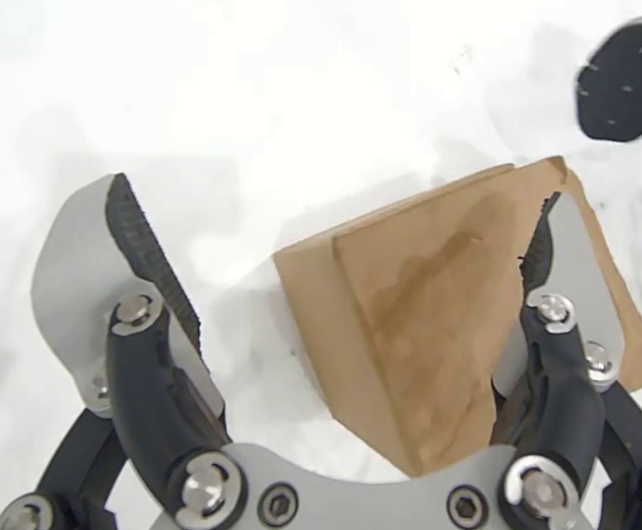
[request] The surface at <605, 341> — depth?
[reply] approximately 3.3 inches
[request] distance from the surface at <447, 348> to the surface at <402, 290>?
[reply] approximately 0.9 inches
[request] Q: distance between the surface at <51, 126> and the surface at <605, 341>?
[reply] approximately 7.9 inches
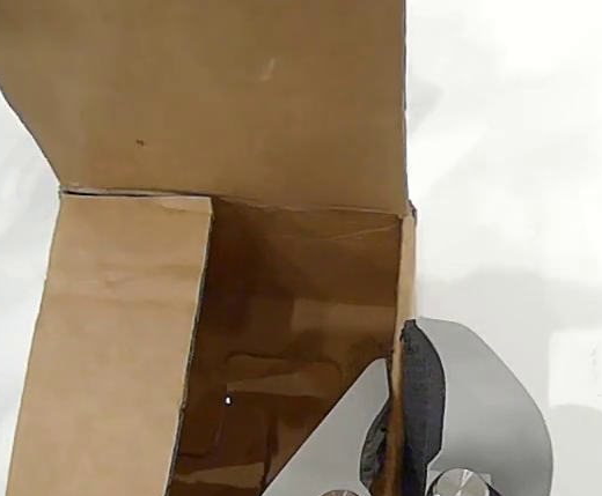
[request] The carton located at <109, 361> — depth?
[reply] approximately 5.4 inches
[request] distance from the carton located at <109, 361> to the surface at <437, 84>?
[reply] approximately 6.9 inches
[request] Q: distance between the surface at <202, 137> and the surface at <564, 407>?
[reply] approximately 5.1 inches
